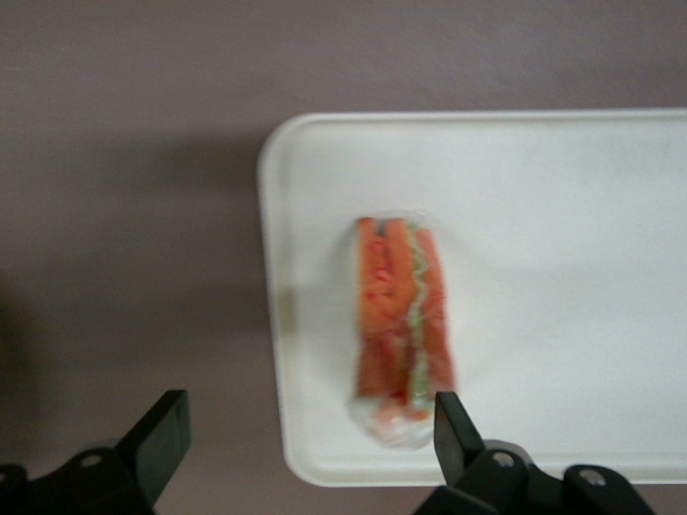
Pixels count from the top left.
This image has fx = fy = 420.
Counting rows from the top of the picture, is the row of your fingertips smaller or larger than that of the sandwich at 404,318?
Larger
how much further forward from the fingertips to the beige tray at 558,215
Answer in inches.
4.0 inches
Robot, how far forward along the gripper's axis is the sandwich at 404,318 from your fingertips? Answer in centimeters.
3.5 centimeters
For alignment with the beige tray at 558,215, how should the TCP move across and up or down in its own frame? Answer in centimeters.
14.2 centimeters right and 6.6 centimeters up
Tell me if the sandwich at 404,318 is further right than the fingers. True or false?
True
